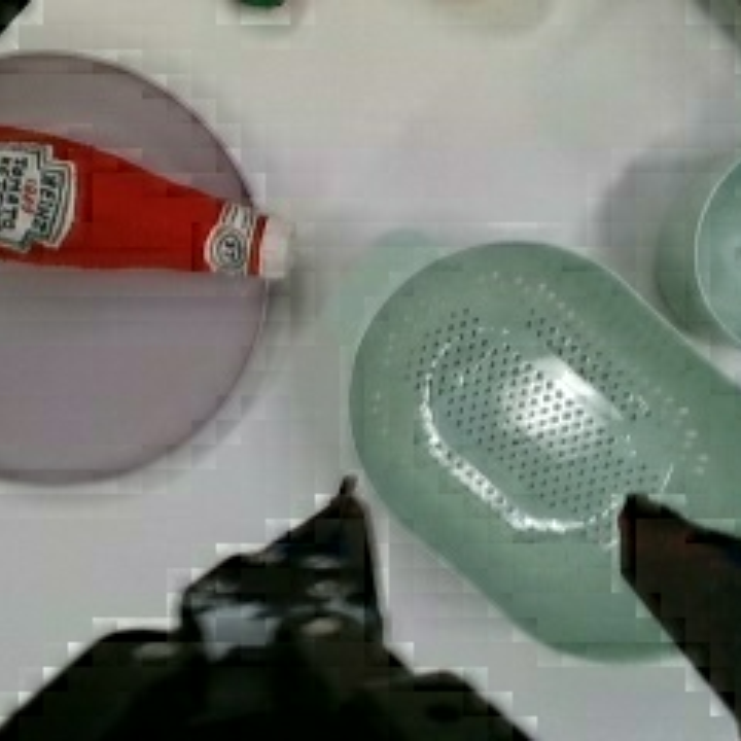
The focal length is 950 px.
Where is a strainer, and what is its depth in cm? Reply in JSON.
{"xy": [557, 402], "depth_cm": 54.4}
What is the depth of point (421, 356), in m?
0.541
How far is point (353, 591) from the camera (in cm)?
12.3
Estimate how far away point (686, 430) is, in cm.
53.3
